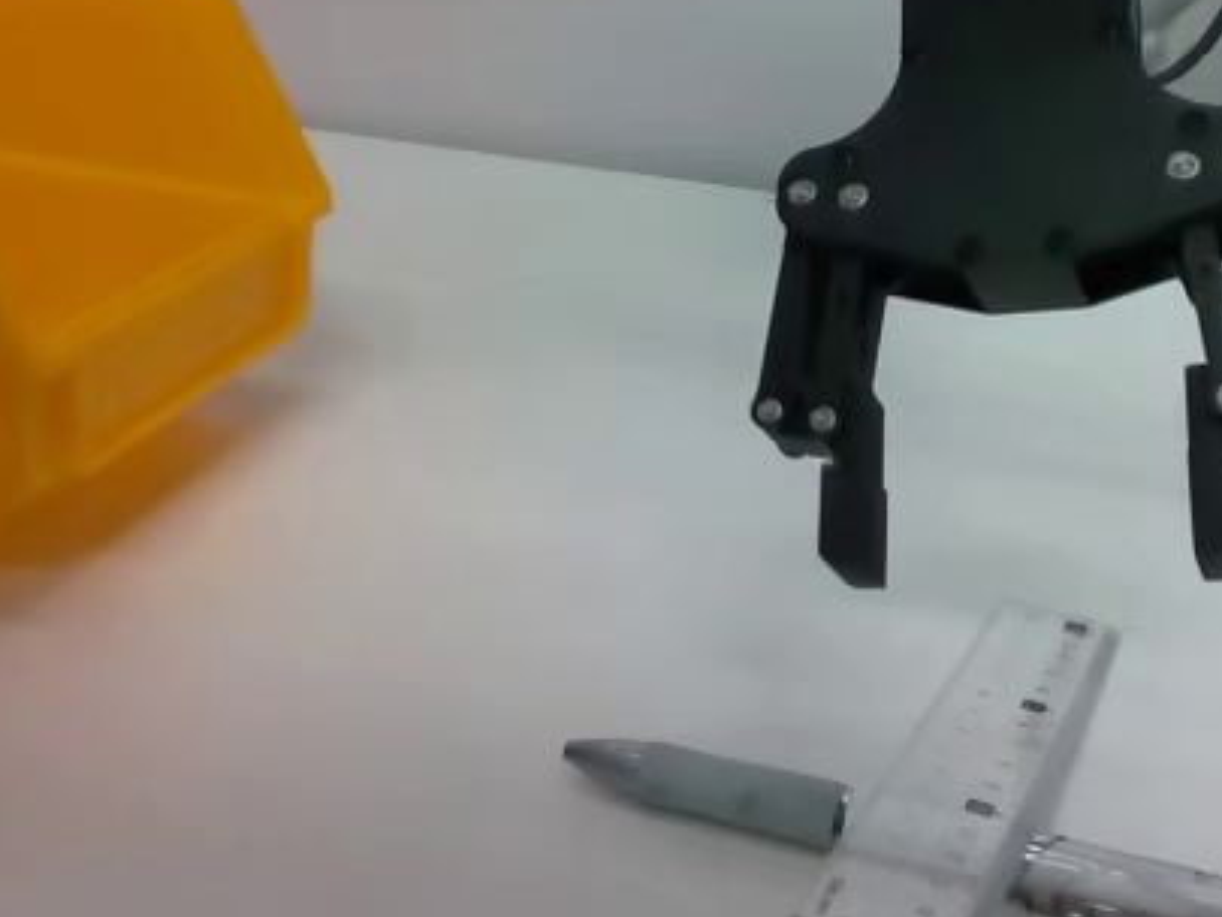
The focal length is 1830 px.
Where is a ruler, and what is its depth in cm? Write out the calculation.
Position in the image: (933, 849)
Endpoints: (905, 748), (1042, 824)
Size in pixels = √((1042 - 905)² + (824 - 748)²) = 157 px
Physical size ≈ 3.1 cm
Distance from the camera = focal length · physical size / size in pixels = 1830 · 3.1 / 157 = 36.1 cm
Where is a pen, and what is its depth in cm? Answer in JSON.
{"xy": [1072, 879], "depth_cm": 33.3}
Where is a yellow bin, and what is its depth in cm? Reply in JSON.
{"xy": [89, 197], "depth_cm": 50.4}
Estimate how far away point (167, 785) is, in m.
0.34
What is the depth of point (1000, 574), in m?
0.47
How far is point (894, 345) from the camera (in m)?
0.62
